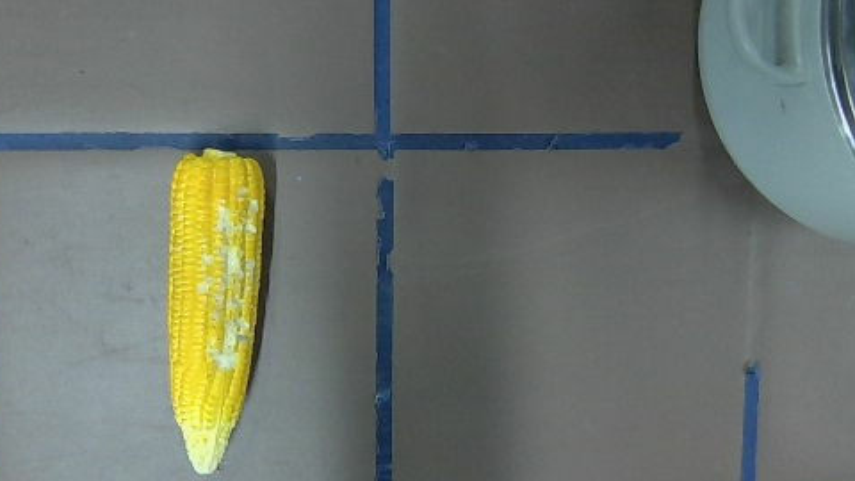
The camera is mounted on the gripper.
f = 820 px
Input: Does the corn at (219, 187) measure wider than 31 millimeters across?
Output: Yep
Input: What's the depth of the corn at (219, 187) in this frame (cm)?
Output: About 44.6 centimeters
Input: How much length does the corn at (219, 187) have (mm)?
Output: About 189 millimeters
